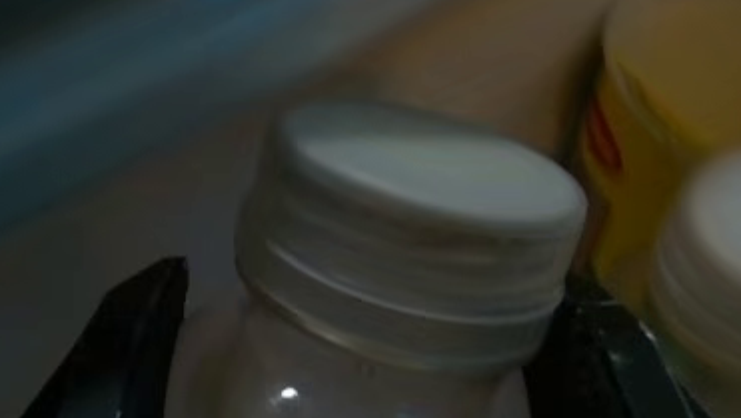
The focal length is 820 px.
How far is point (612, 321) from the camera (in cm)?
8.0
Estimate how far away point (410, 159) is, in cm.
8.0
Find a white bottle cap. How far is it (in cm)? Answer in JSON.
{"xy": [410, 235], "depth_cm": 7.5}
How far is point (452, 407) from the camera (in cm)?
8.7
